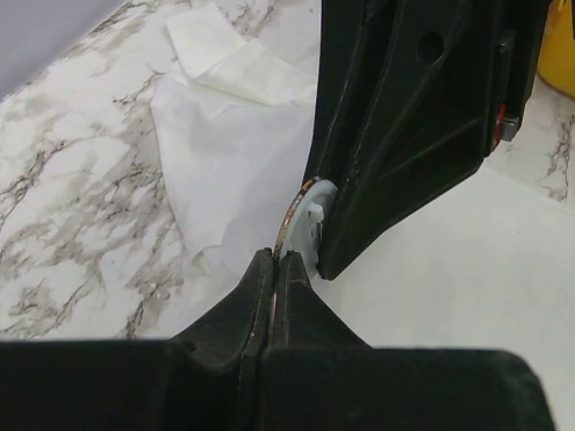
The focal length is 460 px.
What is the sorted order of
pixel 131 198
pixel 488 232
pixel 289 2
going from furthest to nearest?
pixel 289 2
pixel 488 232
pixel 131 198

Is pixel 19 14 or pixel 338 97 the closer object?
pixel 338 97

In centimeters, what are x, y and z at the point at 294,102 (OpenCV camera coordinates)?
(0.8, -11.9, 47.8)

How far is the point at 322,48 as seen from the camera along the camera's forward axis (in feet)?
0.510

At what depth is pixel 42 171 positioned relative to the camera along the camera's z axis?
0.414m

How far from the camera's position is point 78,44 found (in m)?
0.474

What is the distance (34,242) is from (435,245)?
35.9cm

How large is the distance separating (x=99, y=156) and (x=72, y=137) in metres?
0.033

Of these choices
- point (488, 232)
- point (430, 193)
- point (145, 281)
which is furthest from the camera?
point (488, 232)

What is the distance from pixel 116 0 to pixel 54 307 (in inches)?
13.34

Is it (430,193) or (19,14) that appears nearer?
(430,193)

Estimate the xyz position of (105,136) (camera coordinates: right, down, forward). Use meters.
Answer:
(-0.174, -0.076, 0.436)

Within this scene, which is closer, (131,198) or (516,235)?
(131,198)

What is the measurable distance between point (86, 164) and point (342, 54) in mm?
339

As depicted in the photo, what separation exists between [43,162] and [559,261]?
50.4 cm

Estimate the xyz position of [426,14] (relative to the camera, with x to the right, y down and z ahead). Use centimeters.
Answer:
(4.0, -5.8, 12.9)

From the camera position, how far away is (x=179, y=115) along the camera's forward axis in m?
0.455

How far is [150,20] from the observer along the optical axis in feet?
1.637

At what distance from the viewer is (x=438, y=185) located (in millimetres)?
174

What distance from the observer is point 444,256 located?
0.431m

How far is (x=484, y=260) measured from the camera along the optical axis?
43.4 centimetres

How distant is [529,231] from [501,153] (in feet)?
0.302

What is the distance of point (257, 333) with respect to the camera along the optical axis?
0.271 feet
